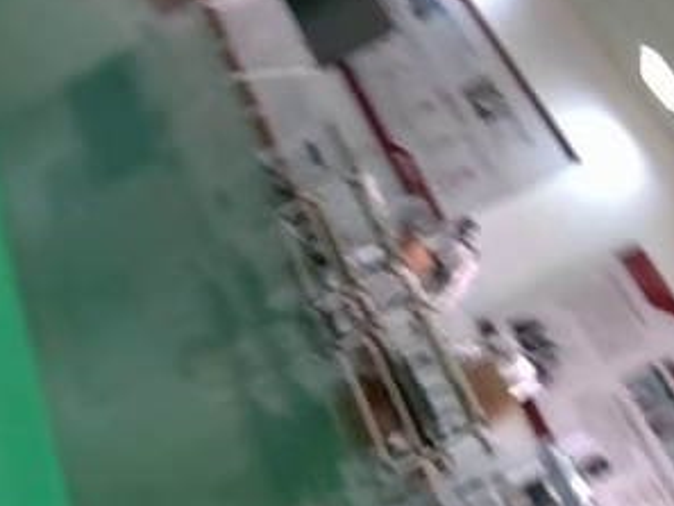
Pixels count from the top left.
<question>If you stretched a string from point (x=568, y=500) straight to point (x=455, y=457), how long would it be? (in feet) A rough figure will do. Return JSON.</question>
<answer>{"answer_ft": 2}</answer>
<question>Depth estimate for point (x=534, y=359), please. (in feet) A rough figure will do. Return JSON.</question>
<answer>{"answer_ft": 16}</answer>
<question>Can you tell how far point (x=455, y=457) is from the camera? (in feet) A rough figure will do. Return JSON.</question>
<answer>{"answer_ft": 15}</answer>
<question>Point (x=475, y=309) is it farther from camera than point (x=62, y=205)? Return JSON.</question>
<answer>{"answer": true}</answer>
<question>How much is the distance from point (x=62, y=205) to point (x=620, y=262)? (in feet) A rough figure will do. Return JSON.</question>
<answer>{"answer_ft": 11}</answer>
